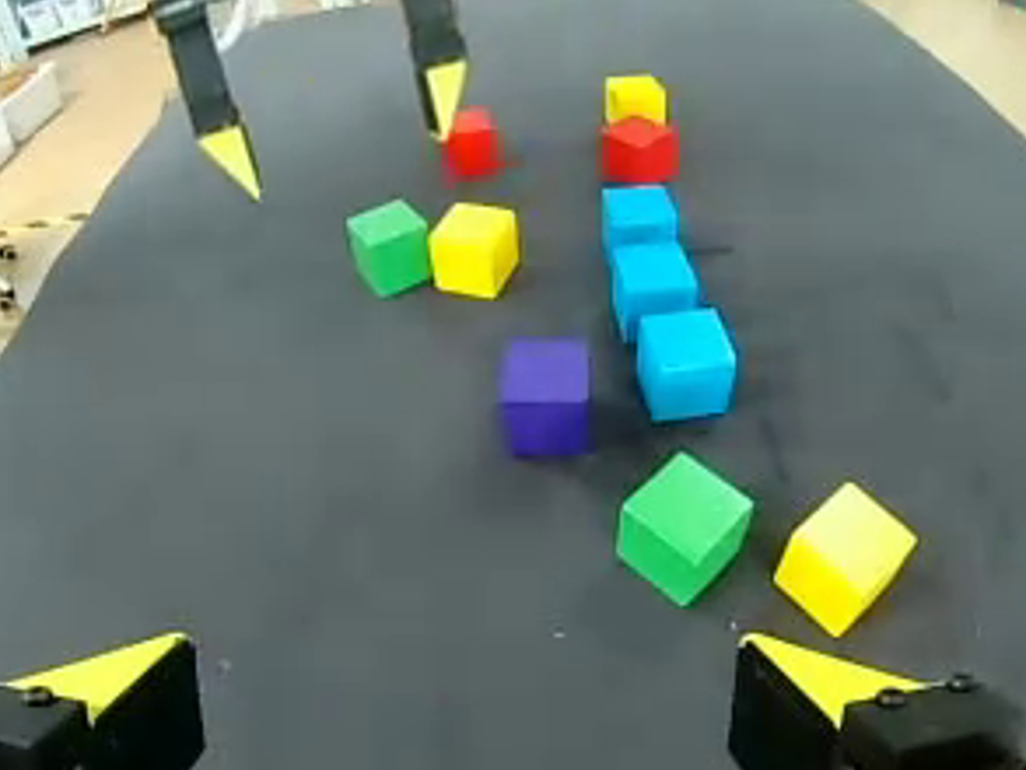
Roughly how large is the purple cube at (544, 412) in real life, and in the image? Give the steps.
True size ≈ 4.2 cm
Endpoints: (544, 341), (544, 456)
Size in the image = 456 − 341 = 115 px
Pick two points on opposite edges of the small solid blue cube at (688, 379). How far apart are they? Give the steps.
True size ≈ 4.1 cm
Endpoints: (680, 311), (694, 419)
Size in the image = √((694 − 680)² + (419 − 311)²) = 109 px
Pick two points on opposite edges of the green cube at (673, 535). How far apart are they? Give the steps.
True size ≈ 3.8 cm
Endpoints: (641, 575), (719, 481)
Size in the image = √((719 − 641)² + (575 − 481)²) = 122 px
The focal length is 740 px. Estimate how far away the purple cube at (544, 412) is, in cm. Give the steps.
Depth = focal length × true size ÷ size in the image = 740 × 4.2 ÷ 115 = 27.0 cm
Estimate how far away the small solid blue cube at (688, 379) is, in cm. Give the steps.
Depth = focal length × true size ÷ size in the image = 740 × 4.1 ÷ 109 = 27.8 cm
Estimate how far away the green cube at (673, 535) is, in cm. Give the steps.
Depth = focal length × true size ÷ size in the image = 740 × 3.8 ÷ 122 = 23.0 cm
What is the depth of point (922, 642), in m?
0.201
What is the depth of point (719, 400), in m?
0.270
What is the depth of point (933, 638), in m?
0.201
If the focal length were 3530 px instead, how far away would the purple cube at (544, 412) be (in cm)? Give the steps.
Depth = focal length × true size ÷ size in the image = 3530 × 4.2 ÷ 115 = 128.9 cm
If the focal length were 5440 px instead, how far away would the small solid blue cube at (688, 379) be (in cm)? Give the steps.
Depth = focal length × true size ÷ size in the image = 5440 × 4.1 ÷ 109 = 204.6 cm
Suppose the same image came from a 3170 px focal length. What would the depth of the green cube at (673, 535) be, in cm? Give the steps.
Depth = focal length × true size ÷ size in the image = 3170 × 3.8 ÷ 122 = 98.7 cm
